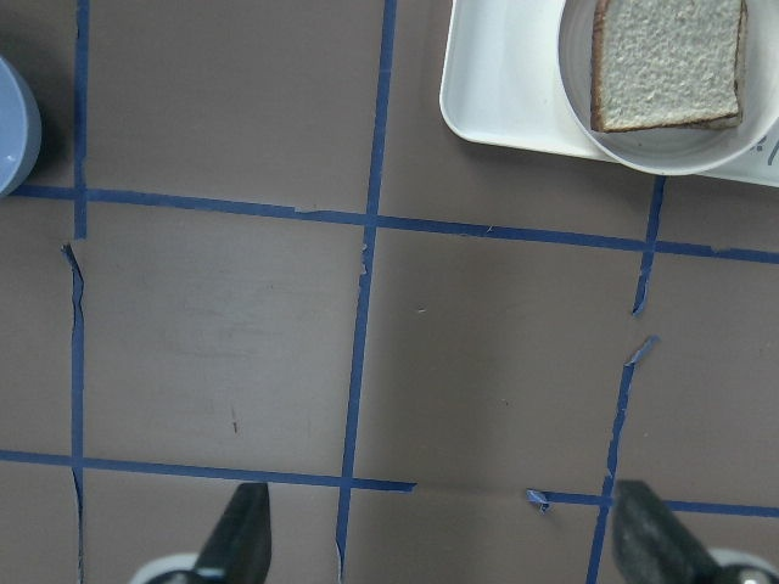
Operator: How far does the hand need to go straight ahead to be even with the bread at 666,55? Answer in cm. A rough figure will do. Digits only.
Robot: 29
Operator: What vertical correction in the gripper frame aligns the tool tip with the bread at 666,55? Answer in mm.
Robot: up 205
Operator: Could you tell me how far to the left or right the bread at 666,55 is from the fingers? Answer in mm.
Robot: right 190
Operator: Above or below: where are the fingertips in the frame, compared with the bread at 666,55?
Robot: below
